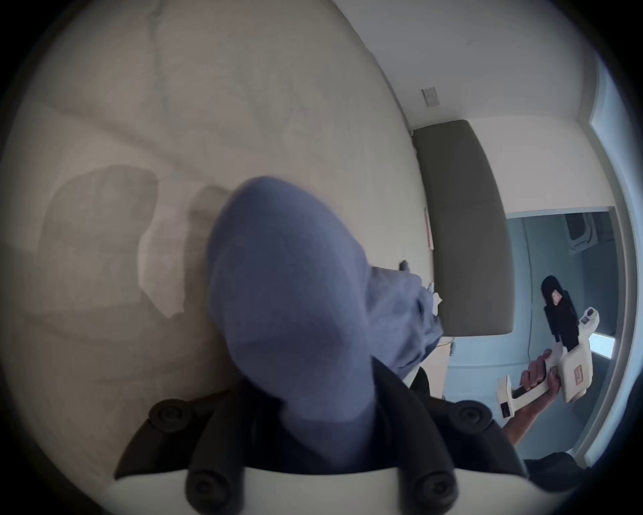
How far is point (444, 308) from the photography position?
90.1cm

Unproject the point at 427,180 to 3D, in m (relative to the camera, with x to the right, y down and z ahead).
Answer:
(0.703, -0.517, 1.078)

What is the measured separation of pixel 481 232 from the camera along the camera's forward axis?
2.689 feet

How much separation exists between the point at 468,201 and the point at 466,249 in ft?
1.003

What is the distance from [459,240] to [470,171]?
1.549 feet

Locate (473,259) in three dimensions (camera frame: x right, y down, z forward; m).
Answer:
(0.837, 0.007, 0.832)

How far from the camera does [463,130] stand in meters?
0.906

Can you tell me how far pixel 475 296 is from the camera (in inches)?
31.21

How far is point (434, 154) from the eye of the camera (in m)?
1.055

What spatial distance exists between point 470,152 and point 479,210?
44.0cm

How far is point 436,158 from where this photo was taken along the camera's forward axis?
41.08 inches

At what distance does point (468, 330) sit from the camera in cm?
77.9

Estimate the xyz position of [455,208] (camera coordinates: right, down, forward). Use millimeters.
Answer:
(808, -299, 937)

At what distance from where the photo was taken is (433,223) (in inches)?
40.27

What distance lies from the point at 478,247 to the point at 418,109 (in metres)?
1.068

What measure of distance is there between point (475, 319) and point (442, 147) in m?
1.142

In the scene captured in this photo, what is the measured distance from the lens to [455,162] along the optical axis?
95.2cm
